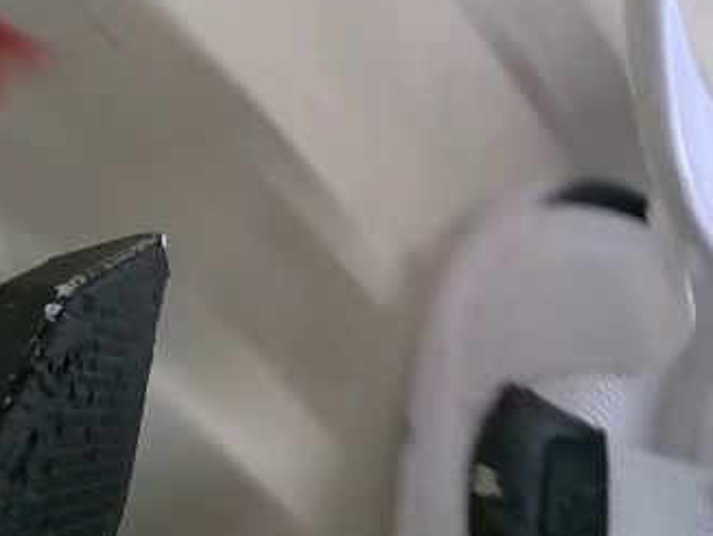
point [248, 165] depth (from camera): 133 millimetres.
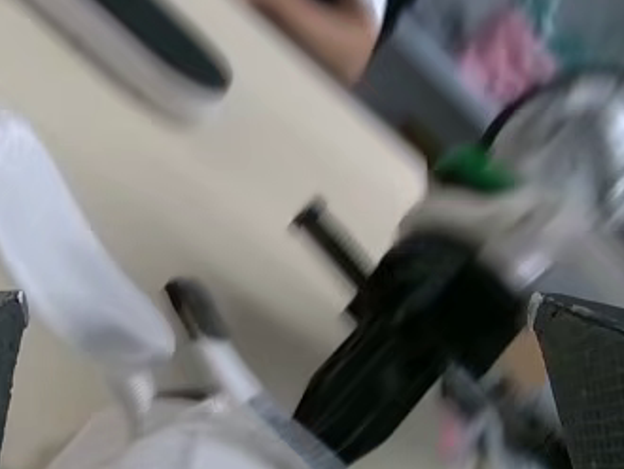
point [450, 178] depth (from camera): 294 millimetres.
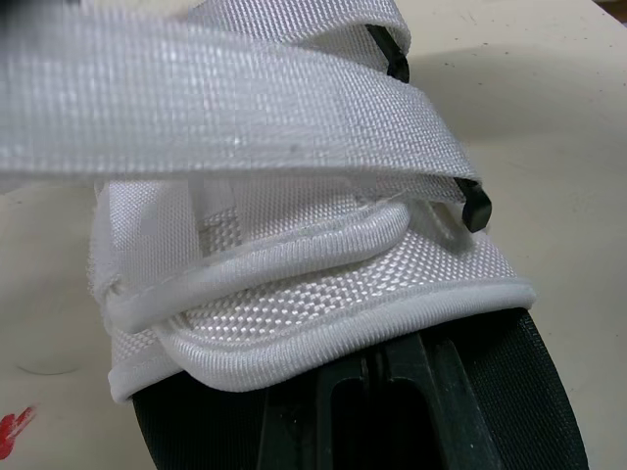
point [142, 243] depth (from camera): 75 millimetres.
